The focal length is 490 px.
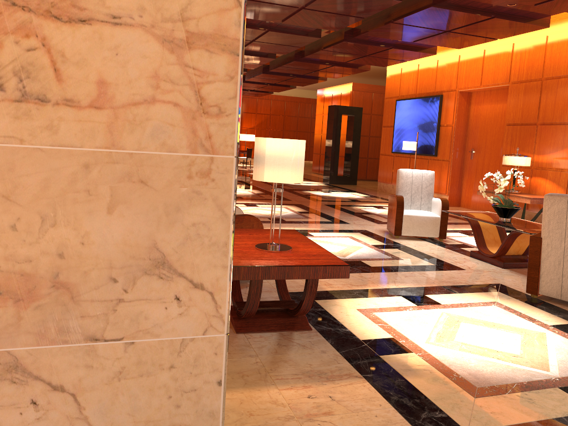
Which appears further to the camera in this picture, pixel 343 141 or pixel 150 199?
pixel 343 141

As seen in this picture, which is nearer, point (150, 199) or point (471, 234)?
point (150, 199)

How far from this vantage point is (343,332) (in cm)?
331

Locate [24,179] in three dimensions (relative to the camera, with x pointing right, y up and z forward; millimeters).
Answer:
(-741, 38, 1402)

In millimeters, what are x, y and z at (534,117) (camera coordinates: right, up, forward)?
(4600, 1393, 9009)

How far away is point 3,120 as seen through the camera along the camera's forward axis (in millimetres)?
1367

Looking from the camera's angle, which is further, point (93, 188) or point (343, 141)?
point (343, 141)

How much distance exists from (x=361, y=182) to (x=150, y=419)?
16.2 m

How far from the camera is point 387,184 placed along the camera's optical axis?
13935mm

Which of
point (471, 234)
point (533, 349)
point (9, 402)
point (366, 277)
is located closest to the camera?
point (9, 402)

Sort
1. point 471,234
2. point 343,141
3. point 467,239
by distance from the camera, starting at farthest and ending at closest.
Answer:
1. point 343,141
2. point 471,234
3. point 467,239

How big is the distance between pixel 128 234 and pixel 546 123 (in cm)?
903

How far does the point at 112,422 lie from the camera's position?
5.13 ft

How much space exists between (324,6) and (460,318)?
5194mm

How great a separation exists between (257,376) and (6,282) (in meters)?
1.55

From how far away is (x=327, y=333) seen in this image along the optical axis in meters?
3.29

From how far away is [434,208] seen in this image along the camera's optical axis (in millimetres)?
7148

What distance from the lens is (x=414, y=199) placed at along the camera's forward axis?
23.7ft

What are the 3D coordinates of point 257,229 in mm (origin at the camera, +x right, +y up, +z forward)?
(-216, -294, 3948)

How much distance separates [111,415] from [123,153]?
2.73ft

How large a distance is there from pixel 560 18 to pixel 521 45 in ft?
2.88

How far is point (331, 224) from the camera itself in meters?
7.73

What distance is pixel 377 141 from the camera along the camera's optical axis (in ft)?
59.7
